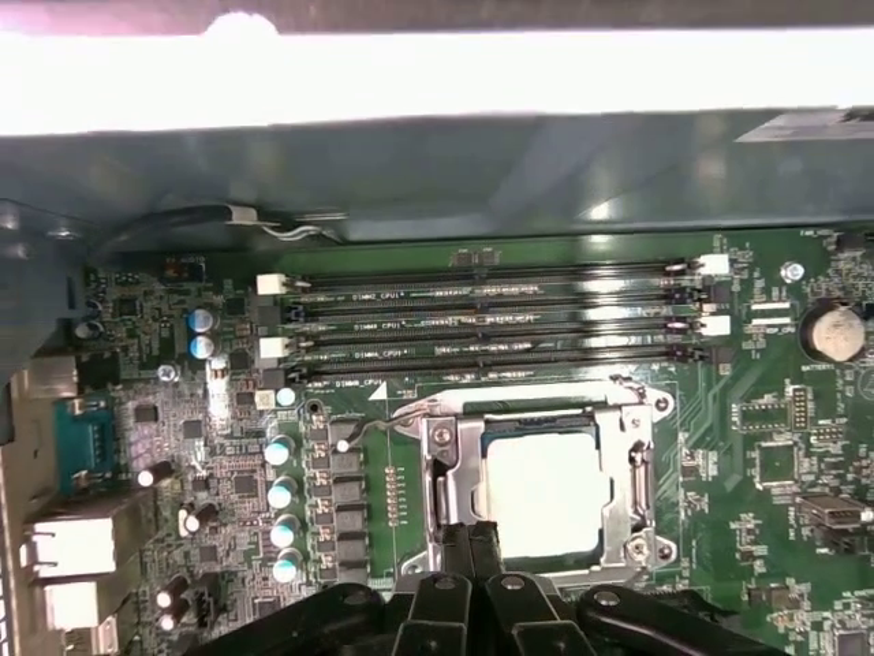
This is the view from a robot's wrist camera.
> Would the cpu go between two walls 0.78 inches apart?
no
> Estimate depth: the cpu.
approximately 7.6 inches
